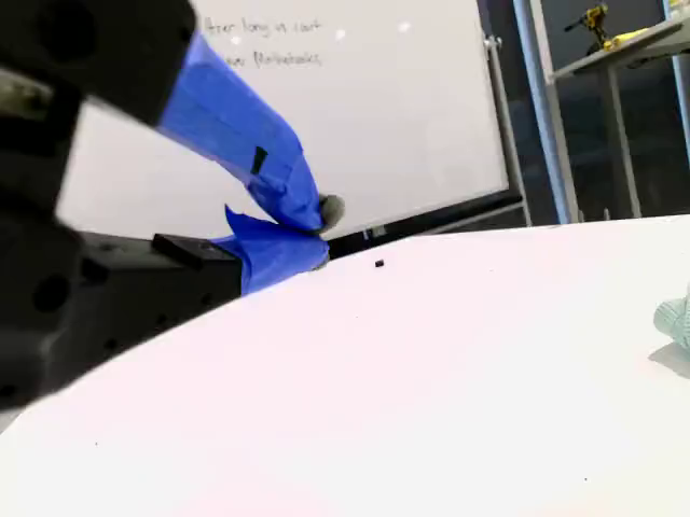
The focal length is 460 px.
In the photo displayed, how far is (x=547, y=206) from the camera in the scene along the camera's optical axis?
79.15 inches

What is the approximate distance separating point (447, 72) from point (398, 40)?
13.9 centimetres

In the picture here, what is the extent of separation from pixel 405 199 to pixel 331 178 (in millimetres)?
184

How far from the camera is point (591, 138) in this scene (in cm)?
203.8

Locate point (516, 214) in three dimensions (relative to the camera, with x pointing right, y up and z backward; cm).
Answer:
(40.4, 10.3, -127.3)

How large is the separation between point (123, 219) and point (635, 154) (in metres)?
2.01

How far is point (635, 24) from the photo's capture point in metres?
1.92

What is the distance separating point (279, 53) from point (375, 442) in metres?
0.83

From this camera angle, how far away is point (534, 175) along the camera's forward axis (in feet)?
6.60

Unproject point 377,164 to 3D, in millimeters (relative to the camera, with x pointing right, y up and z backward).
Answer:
(18, 196, -968)

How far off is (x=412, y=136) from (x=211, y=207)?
456 millimetres

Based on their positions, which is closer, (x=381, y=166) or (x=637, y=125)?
(x=381, y=166)

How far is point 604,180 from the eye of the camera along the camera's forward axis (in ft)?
6.69

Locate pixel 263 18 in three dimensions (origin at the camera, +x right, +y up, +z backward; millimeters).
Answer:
(-188, 453, -843)

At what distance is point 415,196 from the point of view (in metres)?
1.02

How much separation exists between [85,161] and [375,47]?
1.912 feet

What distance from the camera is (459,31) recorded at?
3.429 ft

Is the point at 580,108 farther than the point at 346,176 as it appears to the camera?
Yes

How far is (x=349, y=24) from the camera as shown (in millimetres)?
922

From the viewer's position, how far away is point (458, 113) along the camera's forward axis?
3.478 ft

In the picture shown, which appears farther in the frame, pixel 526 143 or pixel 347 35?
pixel 526 143
